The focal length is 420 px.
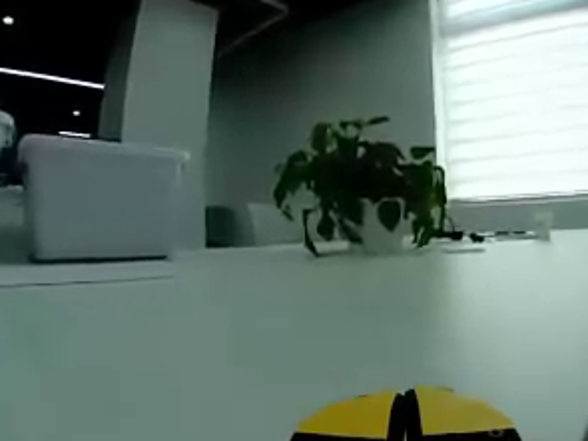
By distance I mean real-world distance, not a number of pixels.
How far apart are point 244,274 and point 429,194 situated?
48.4 centimetres

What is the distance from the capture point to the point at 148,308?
1.324ft

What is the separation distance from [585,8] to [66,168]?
2.80m

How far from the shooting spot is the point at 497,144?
242.6 cm

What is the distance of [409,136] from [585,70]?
1302 millimetres

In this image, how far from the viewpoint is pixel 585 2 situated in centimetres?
189.5

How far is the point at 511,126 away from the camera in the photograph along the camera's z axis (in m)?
2.35

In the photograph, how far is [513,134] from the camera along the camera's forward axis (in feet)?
7.67

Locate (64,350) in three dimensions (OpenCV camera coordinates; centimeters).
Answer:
(-16.1, 8.7, 24.5)

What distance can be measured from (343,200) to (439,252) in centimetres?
26.1

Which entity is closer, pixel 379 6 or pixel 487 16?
pixel 487 16

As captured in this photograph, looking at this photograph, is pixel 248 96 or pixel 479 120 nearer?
pixel 479 120

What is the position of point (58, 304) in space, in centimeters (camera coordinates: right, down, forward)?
(-25.5, 9.0, 38.7)

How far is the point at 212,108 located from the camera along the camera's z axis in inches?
187.29

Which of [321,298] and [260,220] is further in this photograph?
[260,220]

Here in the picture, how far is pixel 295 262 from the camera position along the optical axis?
33.13 inches

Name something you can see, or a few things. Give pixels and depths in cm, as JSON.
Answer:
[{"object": "potted plant", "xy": [363, 182], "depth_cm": 95.6}, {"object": "white counter", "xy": [152, 338], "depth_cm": 29.4}]

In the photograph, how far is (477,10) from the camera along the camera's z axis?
8.167 feet
